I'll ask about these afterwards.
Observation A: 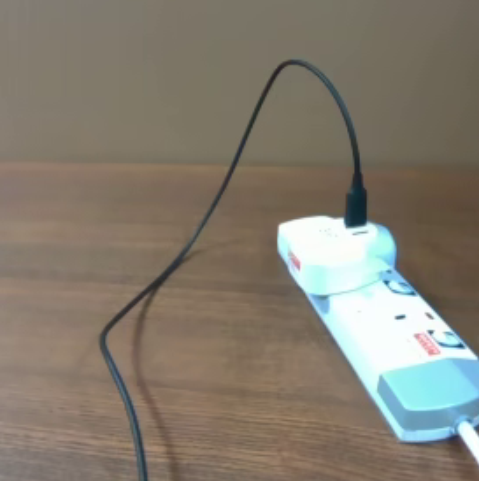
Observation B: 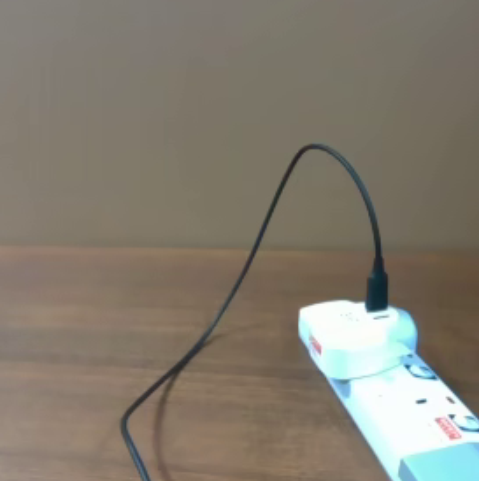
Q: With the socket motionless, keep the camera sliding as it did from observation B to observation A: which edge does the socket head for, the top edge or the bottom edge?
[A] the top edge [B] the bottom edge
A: A
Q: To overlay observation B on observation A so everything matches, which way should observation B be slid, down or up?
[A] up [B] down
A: A
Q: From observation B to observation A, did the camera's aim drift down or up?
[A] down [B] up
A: A
